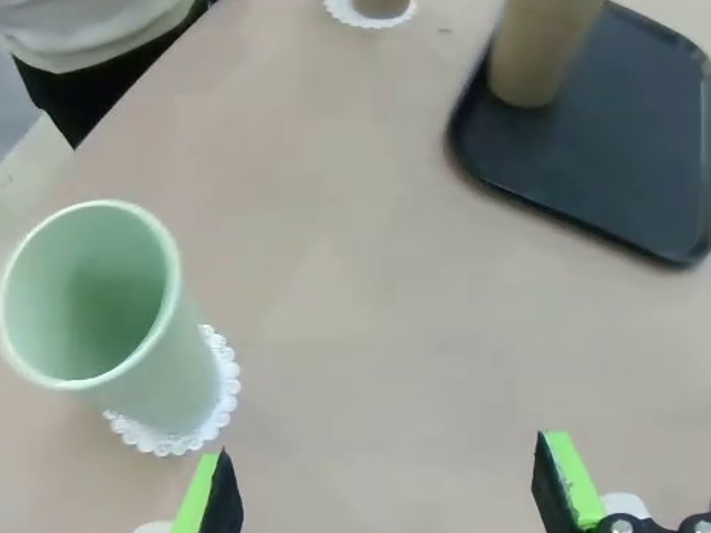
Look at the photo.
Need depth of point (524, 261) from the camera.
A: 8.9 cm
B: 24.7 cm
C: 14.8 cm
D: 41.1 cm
D: 41.1 cm
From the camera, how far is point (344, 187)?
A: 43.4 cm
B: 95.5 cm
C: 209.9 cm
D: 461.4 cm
A: 43.4 cm
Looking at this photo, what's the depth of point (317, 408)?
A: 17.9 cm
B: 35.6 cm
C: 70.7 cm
B: 35.6 cm
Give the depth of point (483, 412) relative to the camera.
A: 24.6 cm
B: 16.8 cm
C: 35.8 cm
C: 35.8 cm
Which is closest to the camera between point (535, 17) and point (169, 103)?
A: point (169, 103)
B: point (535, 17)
B: point (535, 17)
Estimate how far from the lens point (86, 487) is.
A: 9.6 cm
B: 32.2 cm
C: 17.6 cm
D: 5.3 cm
B: 32.2 cm
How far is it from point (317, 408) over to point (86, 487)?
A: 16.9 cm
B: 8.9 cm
A: 16.9 cm
